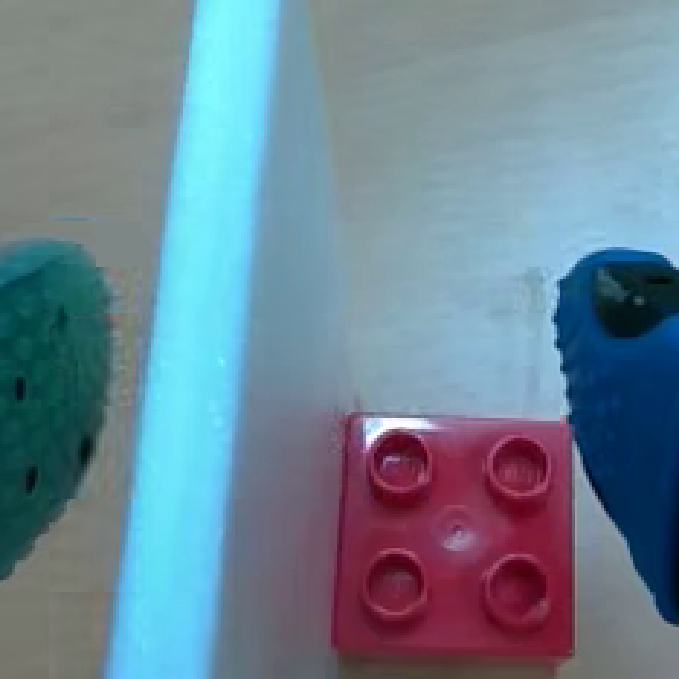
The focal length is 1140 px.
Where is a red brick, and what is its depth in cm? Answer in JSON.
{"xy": [457, 538], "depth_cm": 16.2}
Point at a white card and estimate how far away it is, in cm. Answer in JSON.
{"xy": [221, 358], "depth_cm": 8.3}
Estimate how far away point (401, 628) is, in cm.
15.9
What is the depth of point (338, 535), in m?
0.16
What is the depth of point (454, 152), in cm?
21.1
